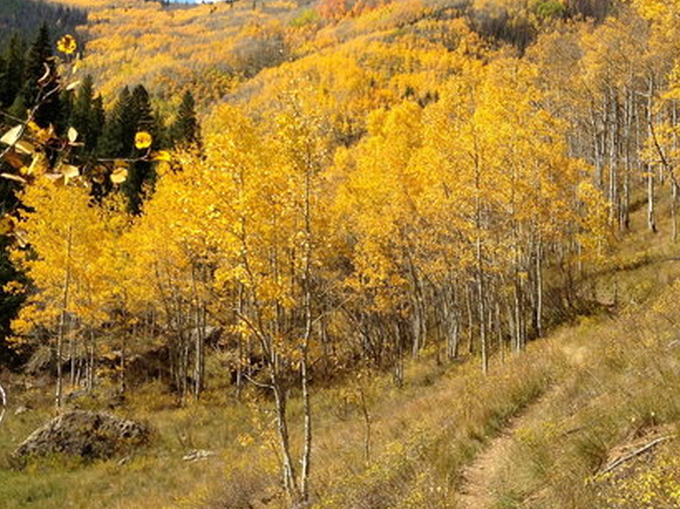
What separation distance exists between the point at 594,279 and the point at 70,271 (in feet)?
66.6

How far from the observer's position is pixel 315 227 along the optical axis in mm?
19123

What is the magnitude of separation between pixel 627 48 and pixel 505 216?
50.6ft

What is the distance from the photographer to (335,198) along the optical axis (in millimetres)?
31153

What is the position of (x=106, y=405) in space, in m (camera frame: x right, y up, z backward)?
(-8.75, -5.57, -28.56)

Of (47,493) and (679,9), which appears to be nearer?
(679,9)

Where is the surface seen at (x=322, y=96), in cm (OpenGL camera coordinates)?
(-32, 299, -1276)

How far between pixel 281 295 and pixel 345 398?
414 inches

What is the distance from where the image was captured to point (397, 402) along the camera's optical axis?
2032 cm

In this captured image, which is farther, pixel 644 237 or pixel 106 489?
pixel 644 237

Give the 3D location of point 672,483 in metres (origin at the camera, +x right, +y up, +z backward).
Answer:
(2.29, -1.56, -4.72)

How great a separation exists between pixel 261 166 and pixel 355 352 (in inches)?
880

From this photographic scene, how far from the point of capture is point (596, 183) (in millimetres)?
35332

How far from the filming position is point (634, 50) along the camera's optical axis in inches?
1200

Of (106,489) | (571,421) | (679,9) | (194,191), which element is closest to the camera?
(571,421)

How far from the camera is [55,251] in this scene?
28.3 m

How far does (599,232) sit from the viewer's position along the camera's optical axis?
19.8m

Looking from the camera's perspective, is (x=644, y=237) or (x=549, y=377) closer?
(x=549, y=377)

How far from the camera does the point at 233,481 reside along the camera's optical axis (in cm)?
1479

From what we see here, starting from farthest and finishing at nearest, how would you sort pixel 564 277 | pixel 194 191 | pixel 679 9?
pixel 564 277, pixel 194 191, pixel 679 9

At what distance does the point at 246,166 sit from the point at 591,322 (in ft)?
32.9

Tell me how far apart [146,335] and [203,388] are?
29.5 ft

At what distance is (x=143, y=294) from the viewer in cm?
3197
